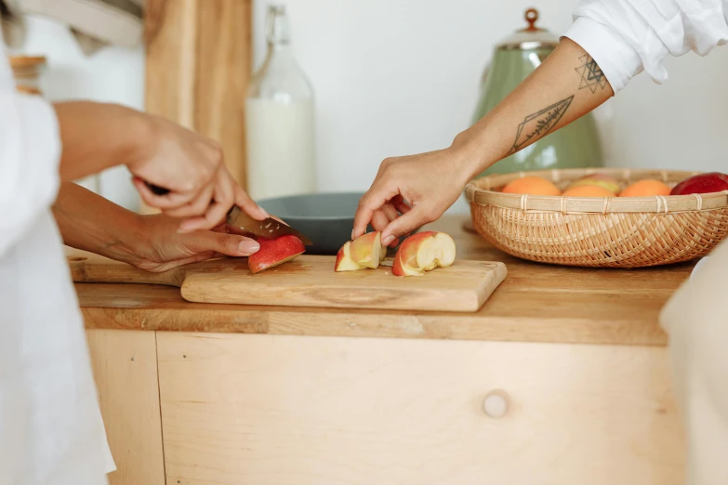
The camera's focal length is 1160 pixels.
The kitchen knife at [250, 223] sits one hundred twenty-six centimetres from the camera.
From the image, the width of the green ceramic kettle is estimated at nineteen centimetres.
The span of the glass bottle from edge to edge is ten centimetres.
